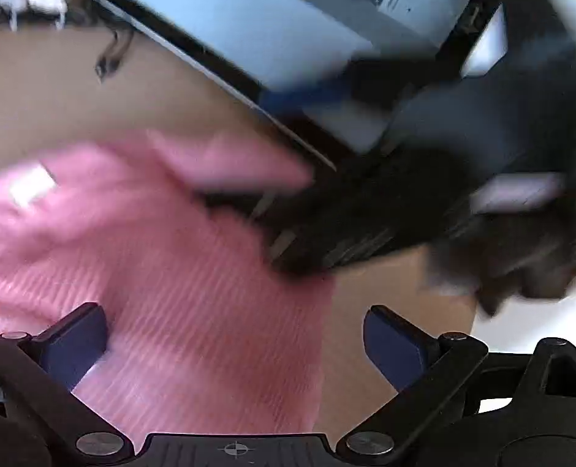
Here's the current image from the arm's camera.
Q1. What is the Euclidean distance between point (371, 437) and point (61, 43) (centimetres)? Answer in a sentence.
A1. Point (61, 43) lies at a distance from point (371, 437) of about 40.3 cm.

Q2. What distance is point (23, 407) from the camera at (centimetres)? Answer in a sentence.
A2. From where the picture was taken, point (23, 407) is about 6.6 cm away.

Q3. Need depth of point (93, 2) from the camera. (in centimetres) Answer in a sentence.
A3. Looking through the camera, point (93, 2) is about 39.5 cm away.

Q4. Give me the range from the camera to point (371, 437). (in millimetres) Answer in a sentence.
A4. In camera coordinates, point (371, 437) has a depth of 66 mm.

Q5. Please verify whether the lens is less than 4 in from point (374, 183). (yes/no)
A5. No

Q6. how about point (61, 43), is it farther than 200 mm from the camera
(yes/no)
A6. Yes

